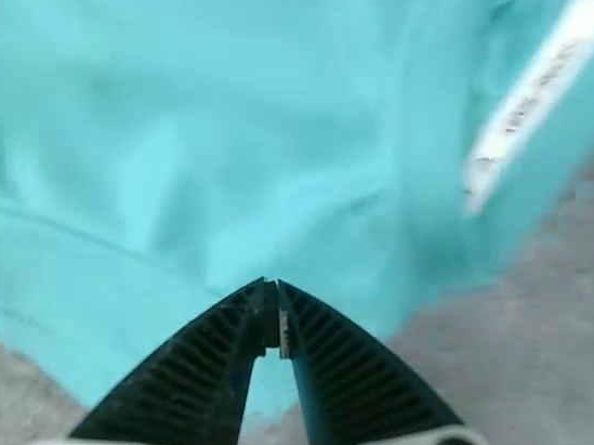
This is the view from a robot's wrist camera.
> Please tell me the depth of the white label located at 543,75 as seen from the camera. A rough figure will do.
0.14m
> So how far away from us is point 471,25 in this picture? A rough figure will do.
0.14m
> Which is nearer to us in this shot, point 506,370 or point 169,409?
point 169,409
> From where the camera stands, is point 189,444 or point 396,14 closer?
point 189,444
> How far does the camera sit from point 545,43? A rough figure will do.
0.14m
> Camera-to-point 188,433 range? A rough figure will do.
0.08m
